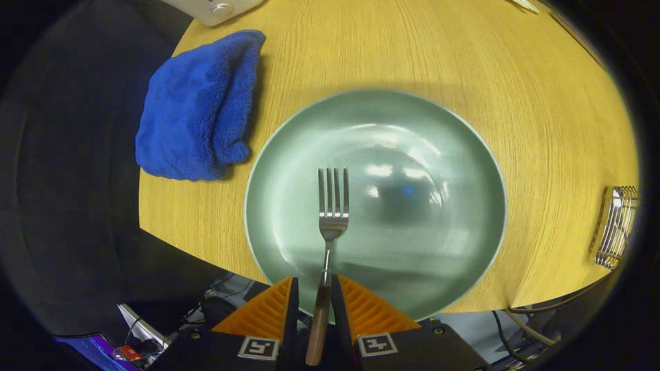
[request] Along the viewing direction, how far away is the pale green plate seen at <453, 142> in inches?
[reply] 5.8
[request] Has the fork seen at <332, 210> got more than 10 in of space between it and the camera? (yes/no)
[reply] No
[request] Depth check: which is nearer the camera, the point at <262, 83> or the folded blue towel seen at <197, 110>?
[reply] folded blue towel seen at <197, 110>
[request] Between the point at <203, 165> and the point at <439, 343>, what's closest to the camera?
[reply] point at <439, 343>
[request] Which of the two, the point at <282, 287> or the point at <267, 254>, is further from the camera?
[reply] point at <267, 254>
[request] Ranking the point at <402, 115> and the point at <162, 234> by distance from the camera, which comes out farther?
[reply] point at <162, 234>
